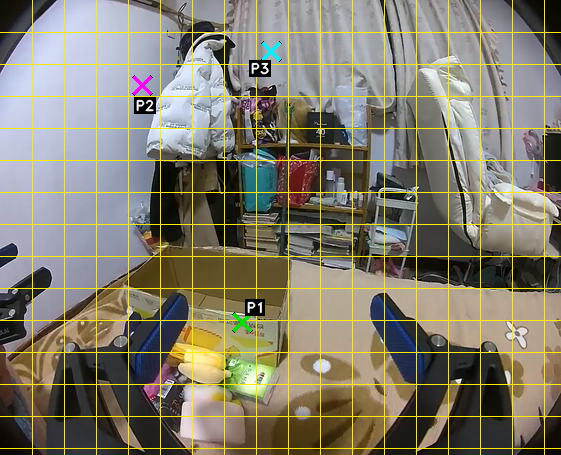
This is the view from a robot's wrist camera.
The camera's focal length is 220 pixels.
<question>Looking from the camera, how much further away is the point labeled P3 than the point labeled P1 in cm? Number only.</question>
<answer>77.0</answer>
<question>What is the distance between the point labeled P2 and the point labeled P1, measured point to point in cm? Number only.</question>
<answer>148.1</answer>
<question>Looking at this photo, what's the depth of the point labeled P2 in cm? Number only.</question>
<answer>91.5</answer>
